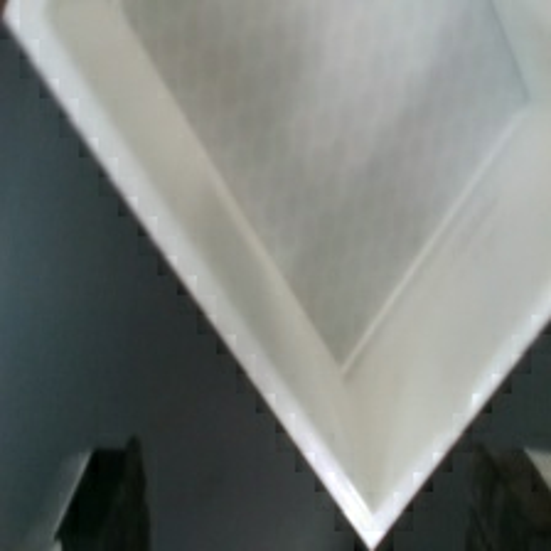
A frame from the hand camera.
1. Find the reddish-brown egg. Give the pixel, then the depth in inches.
not visible
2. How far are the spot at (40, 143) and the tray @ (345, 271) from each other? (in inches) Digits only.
3.8
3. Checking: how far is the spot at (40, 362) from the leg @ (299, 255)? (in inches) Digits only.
no leg in this image
